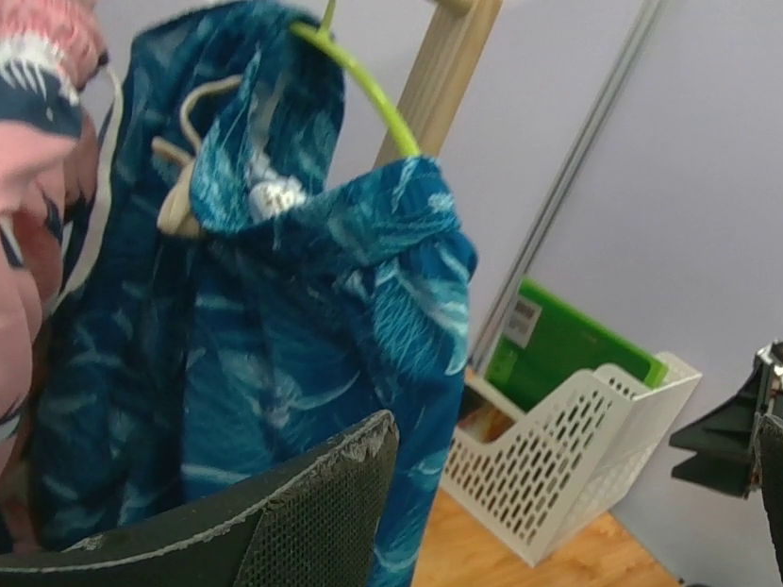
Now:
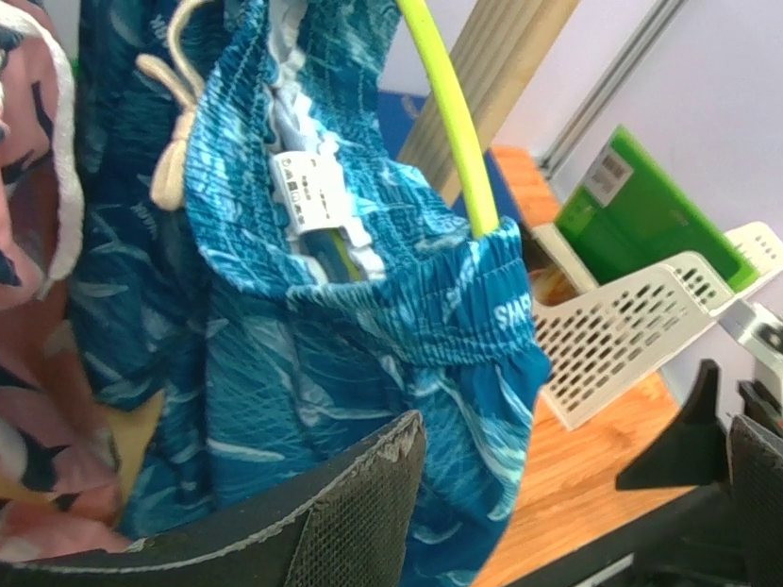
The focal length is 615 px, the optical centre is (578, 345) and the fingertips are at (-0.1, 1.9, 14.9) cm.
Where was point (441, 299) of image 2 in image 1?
[390, 195]
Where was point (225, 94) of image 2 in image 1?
[220, 143]
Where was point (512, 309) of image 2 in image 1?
[440, 200]
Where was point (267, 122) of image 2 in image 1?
[245, 178]
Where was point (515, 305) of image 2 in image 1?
[441, 198]
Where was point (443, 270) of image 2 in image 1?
[390, 173]
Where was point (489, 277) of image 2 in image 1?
[421, 178]
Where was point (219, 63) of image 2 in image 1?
[218, 118]
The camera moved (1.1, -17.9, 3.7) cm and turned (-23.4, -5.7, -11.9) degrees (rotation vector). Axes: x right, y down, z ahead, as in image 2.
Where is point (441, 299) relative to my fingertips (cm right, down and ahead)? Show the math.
In image 1: (390, 195)
Lens distortion: small
Without the rotation = (390, 195) rotated by (23.4, 5.7, 11.9) degrees = (492, -150)
Parallax in y = -150 - 299 = -449 px
Pixels from centre = -150 - 345 = -495 px
Depth = (focal length × move down - pixels from centre × move ahead) / parallax = (615 × (-17.9) - (-495) × 3.7) / (-449) = (-11008.5 - (-1831.5)) / (-449) = -9177 / (-449) = 20.4 cm
Right of the camera = (x - centre x) × depth / focal length = (441 - 578) × 20.4 / 615 = -4.5 cm
Down from the camera = (y - centre y) × depth / focal length = (299 - 345) × 20.4 / 615 = -1.5 cm
From the fingertips = (right, down, depth) - fingertips = (-4.5, -1.5, 20.4) - (-0.1, 1.9, 14.9) = (-4.4, -3.4, 5.5) cm
If I closed now, would that point be between the fingertips? no
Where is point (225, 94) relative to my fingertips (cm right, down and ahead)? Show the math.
In image 1: (220, 143)
Lens distortion: small
Without the rotation = (220, 143) rotated by (23.4, 5.7, 11.9) degrees = (298, -265)
Parallax in y = -265 - 94 = -359 px
Pixels from centre = -265 - 345 = -610 px
Depth = (focal length × move down - pixels from centre × move ahead) / parallax = (615 × (-17.9) - (-610) × 3.7) / (-359) = (-11008.5 - (-2257)) / (-359) = -8751.5 / (-359) = 24.4 cm
Right of the camera ≈ -14.2 cm
Down from the camera ≈ -10.0 cm
From the fingertips = (right, down, depth) - fingertips = (-14.2, -10.0, 24.4) - (-0.1, 1.9, 14.9) = (-14.1, -11.9, 9.5) cm
If I closed now, would that point be between the fingertips? no
